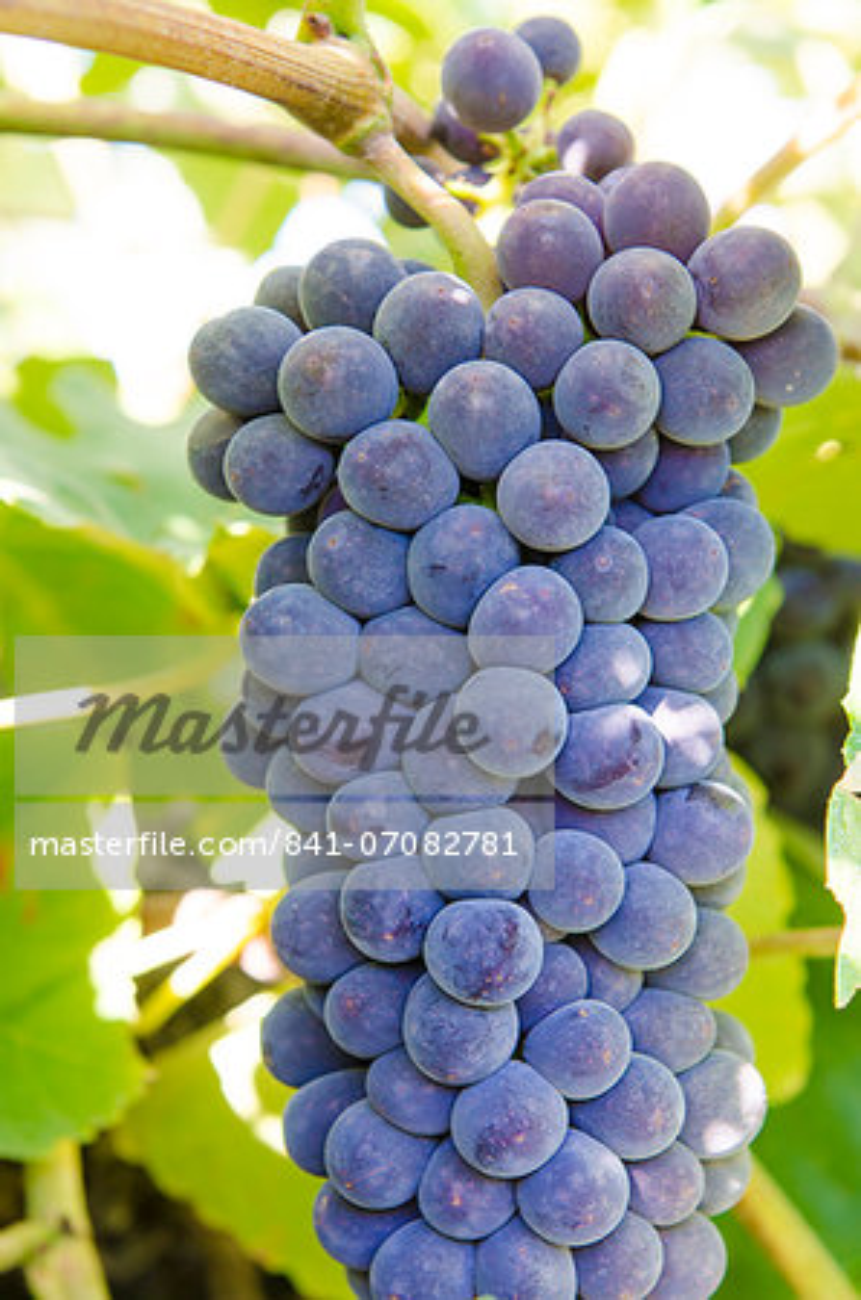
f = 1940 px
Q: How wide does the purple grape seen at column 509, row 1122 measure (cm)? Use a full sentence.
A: The true width of the purple grape seen at column 509, row 1122 is 1.4cm.
